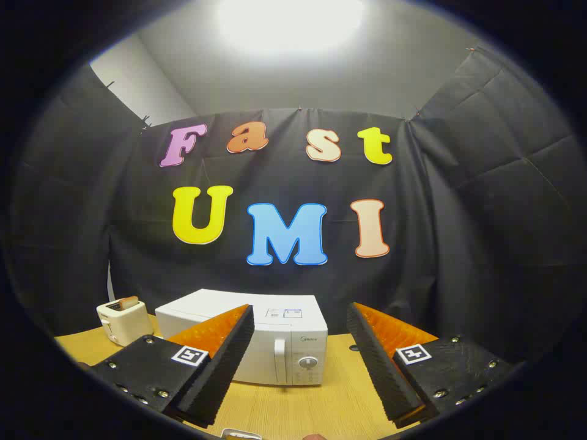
> From the vertical handle near <279, 360>, how far is pixel <260, 272> in centimetres? Reply in plain English.
I'd say 51.4 centimeters.
> Tell me how far into the scene the round dial sits, measured from the camera. Measure in centimetres. Reply in plain English.
Approximately 30.6 centimeters.
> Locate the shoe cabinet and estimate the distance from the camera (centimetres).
I can't tell, because I don't see any shoe cabinet.
> What is the depth value of pixel <313, 132> in centimetres? Reply in plain English.
I'd say 97.5 centimeters.
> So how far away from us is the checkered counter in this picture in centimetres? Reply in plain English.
I don't see any checkered counter in this image.
> Tell me the distance from the viewpoint to pixel <438, 266>. Measure in centimetres. Reply in plain English.
Pixel <438, 266> sits about 62.1 centimeters away.
